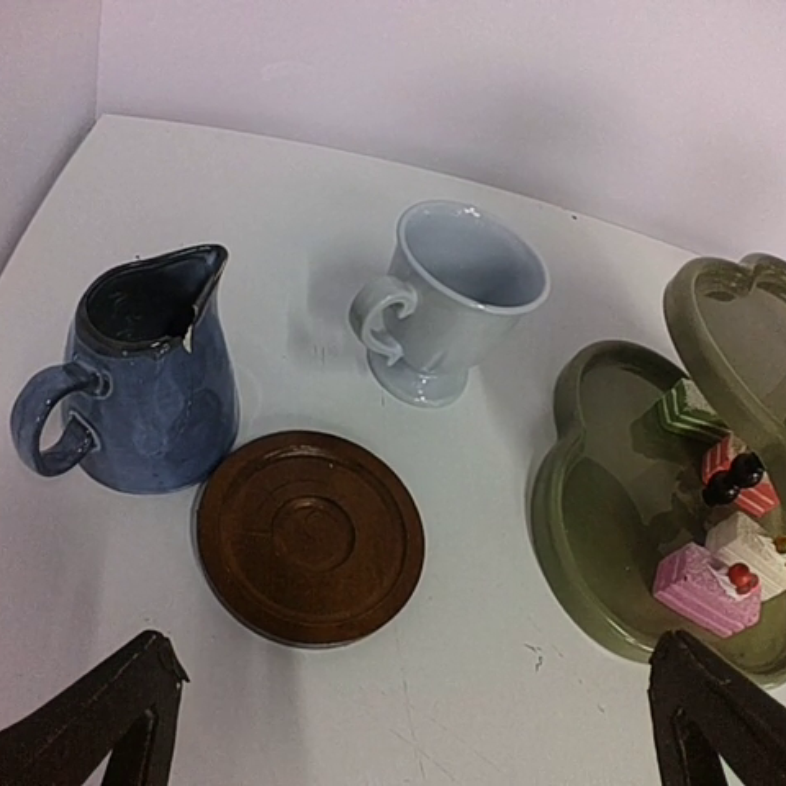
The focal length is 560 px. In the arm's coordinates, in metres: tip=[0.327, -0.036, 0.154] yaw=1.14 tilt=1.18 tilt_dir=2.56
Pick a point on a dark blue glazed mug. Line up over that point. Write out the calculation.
Dark blue glazed mug: at (144, 388)
Where the gripper would land: (296, 728)
Offset right in the image ≈ -0.085 m
Offset up in the image ≈ 0.111 m
Image right, in the arm's axes = (cos(yaw), sin(yaw)) = (cos(1.14), sin(1.14)) = (0.418, 0.909)
Image up, in the arm's axes = (-sin(yaw), cos(yaw)) = (-0.909, 0.418)
Move = offset right × image right + offset up × image up = -0.085 × (0.418, 0.909) + 0.111 × (-0.909, 0.418) = (-0.136, -0.031) m
New position = tip + move = (0.327, -0.036) + (-0.136, -0.031) = (0.191, -0.067) m
Distance to move = √((-0.136)² + (-0.031)²) = 0.139 m
Already lined up (within 0.02 m)? 0.139 ≥ 0.02, so no
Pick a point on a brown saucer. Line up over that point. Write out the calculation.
Brown saucer: at (308, 523)
Where the gripper would land: (296, 728)
Offset right in the image ≈ -0.004 m
Offset up in the image ≈ 0.096 m
Image right, in the arm's axes = (cos(yaw), sin(yaw)) = (cos(1.14), sin(1.14)) = (0.418, 0.909)
Image up, in the arm's axes = (-sin(yaw), cos(yaw)) = (-0.909, 0.418)
Move = offset right × image right + offset up × image up = -0.004 × (0.418, 0.909) + 0.096 × (-0.909, 0.418) = (-0.089, 0.036) m
New position = tip + move = (0.327, -0.036) + (-0.089, 0.036) = (0.238, 0.000) m
Distance to move = √((-0.089)² + 0.036²) = 0.096 m
Already lined up (within 0.02 m)? 0.096 ≥ 0.02, so no
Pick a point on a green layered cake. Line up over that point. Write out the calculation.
Green layered cake: at (686, 416)
Where the gripper would land: (296, 728)
Offset right in the image ≈ 0.256 m
Offset up in the image ≈ 0.211 m
Image right, in the arm's axes = (cos(yaw), sin(yaw)) = (cos(1.14), sin(1.14)) = (0.418, 0.909)
Image up, in the arm's axes = (-sin(yaw), cos(yaw)) = (-0.909, 0.418)
Move = offset right × image right + offset up × image up = 0.256 × (0.418, 0.909) + 0.211 × (-0.909, 0.418) = (-0.085, 0.321) m
New position = tip + move = (0.327, -0.036) + (-0.085, 0.321) = (0.242, 0.285) m
Distance to move = √((-0.085)² + 0.321²) = 0.332 m
Already lined up (within 0.02 m)? 0.332 ≥ 0.02, so no
